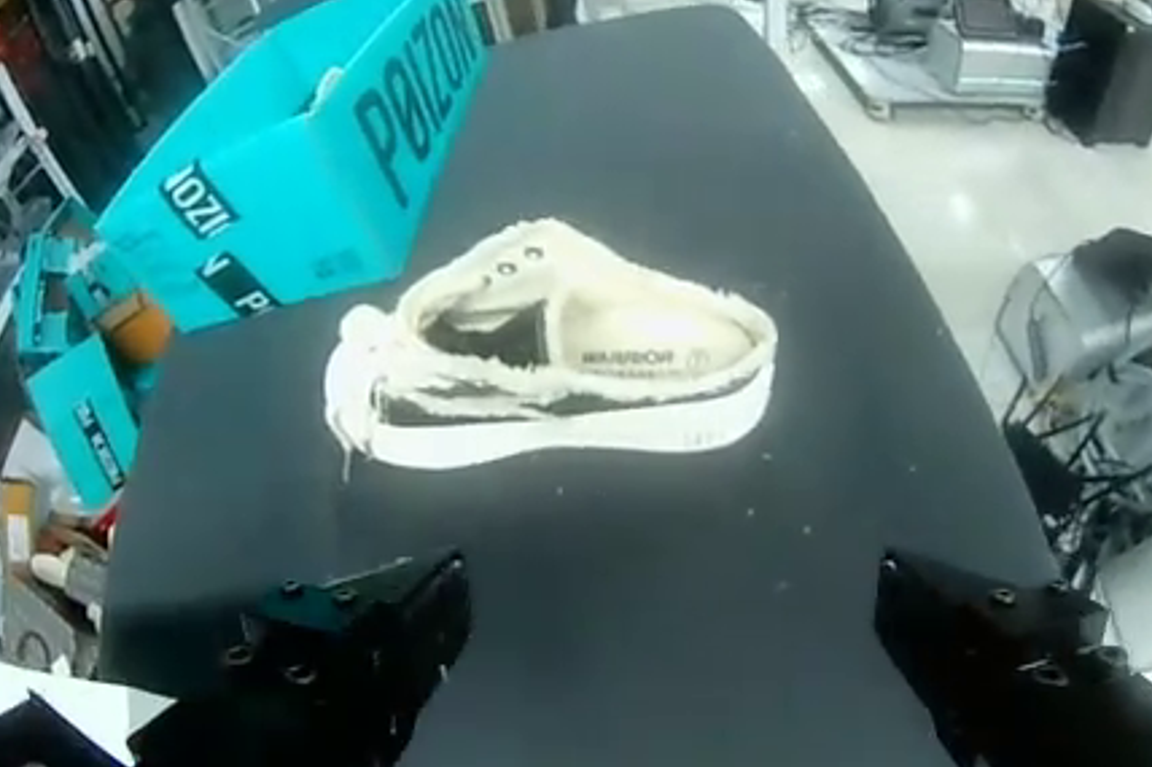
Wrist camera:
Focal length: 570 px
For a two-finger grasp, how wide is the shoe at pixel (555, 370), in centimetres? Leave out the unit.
11.7

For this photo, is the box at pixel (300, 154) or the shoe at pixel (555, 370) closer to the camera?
shoe

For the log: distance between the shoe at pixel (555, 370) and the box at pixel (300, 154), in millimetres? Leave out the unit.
239

